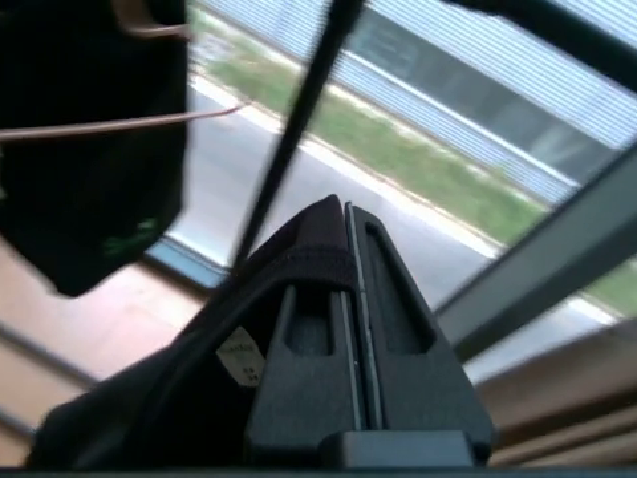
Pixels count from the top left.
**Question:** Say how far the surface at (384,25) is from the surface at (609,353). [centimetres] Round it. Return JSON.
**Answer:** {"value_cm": 81}

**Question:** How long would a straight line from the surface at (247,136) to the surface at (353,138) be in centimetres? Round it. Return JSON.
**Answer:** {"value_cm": 29}

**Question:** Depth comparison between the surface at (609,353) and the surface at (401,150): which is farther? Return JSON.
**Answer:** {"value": "surface at (401,150)"}

